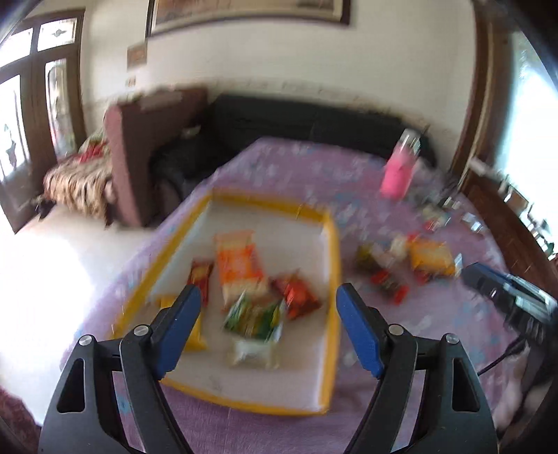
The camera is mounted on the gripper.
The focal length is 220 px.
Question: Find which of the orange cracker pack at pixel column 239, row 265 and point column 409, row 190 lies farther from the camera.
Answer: point column 409, row 190

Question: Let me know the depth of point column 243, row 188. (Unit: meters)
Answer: 0.463 m

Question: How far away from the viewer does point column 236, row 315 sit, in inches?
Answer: 8.8 in

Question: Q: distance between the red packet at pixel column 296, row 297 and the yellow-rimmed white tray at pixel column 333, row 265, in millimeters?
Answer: 81 mm

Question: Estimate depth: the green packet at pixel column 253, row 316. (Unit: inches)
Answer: 8.9 in

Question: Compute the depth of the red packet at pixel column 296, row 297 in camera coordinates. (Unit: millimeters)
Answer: 242 mm

